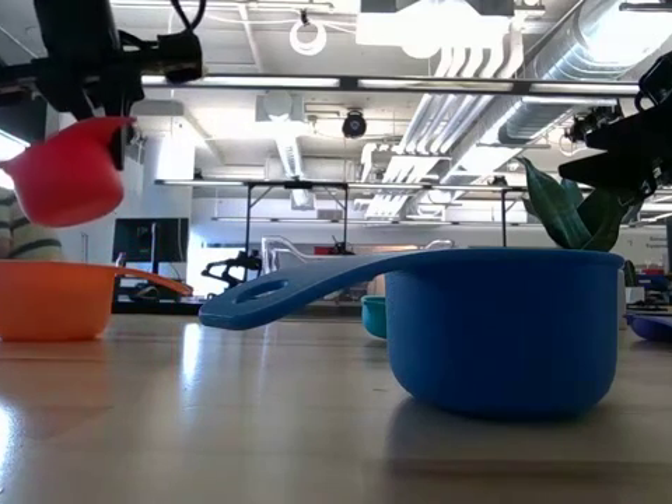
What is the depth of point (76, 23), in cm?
35.1
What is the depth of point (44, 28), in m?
0.355
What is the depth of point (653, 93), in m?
0.422
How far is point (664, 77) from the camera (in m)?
0.403
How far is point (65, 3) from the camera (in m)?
0.350
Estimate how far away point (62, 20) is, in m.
0.349
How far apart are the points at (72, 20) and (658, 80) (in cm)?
49.7
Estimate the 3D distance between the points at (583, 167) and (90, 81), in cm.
46.6
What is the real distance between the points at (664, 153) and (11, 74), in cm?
51.3
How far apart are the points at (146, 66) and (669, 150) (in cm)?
42.3
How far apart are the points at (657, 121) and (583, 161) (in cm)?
7.8
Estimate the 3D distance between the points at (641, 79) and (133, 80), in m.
0.456
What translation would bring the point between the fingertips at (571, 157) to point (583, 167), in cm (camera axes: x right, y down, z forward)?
2.5, 0.4, 2.7
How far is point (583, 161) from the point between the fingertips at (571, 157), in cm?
3.9
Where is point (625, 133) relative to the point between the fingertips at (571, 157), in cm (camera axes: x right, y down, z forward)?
2.0, -1.0, -4.2
